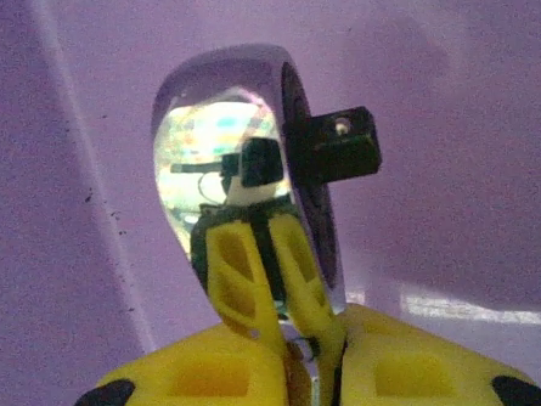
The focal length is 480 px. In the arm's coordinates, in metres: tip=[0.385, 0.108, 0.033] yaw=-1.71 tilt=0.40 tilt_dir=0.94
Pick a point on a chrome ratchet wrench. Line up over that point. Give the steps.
Chrome ratchet wrench: pixel (243, 142)
Spot straight below the gripper: (341, 279)
Error right in the image ≈ 0.001 m
Error up in the image ≈ 0.044 m
Image right, in the arm's axes = (cos(yaw), sin(yaw)) = (cos(-1.71), sin(-1.71)) = (-0.139, -0.990)
Image up, in the arm's axes = (-sin(yaw), cos(yaw)) = (0.990, -0.139)
Move = error right × image right + error up × image up = 0.001 × (-0.139, -0.990) + 0.044 × (0.990, -0.139) = (0.043, -0.007) m
Goal = tip + move = (0.385, 0.108) + (0.043, -0.007) = (0.428, 0.101) m
Distance to move = √(0.043² + (-0.007)²) = 0.044 m
Lined up before the move (within 0.02 m)? 0.044 ≥ 0.02, so no
